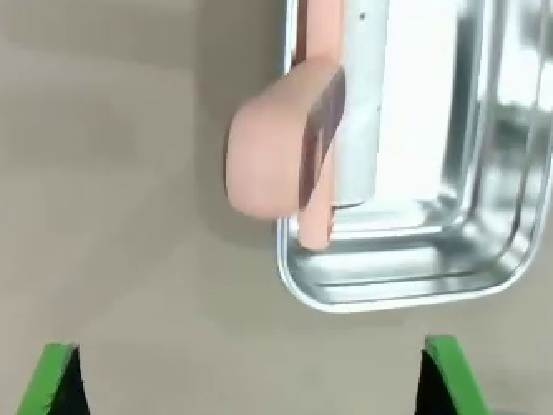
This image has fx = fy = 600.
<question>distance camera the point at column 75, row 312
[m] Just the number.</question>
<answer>0.287</answer>
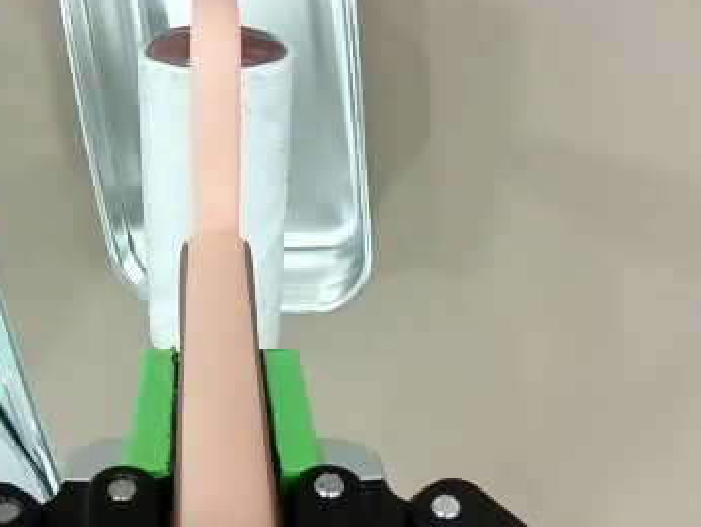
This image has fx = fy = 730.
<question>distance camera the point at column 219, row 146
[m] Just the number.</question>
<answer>0.164</answer>
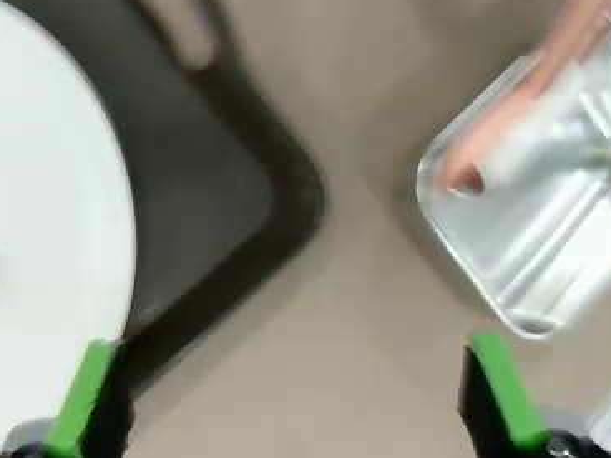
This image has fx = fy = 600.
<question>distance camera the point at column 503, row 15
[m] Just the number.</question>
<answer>0.357</answer>
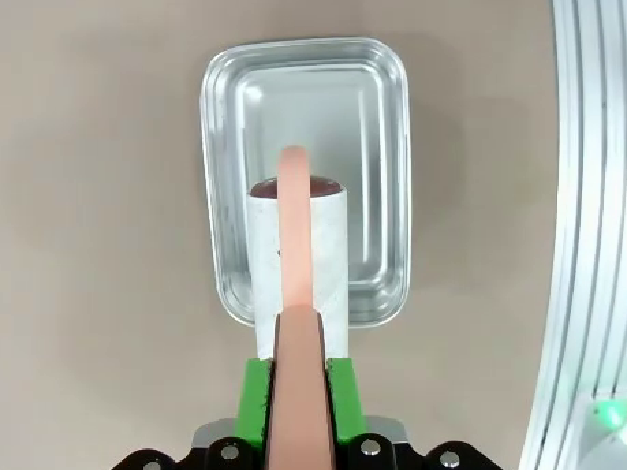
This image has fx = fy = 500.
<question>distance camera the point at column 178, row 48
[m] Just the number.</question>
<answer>0.344</answer>
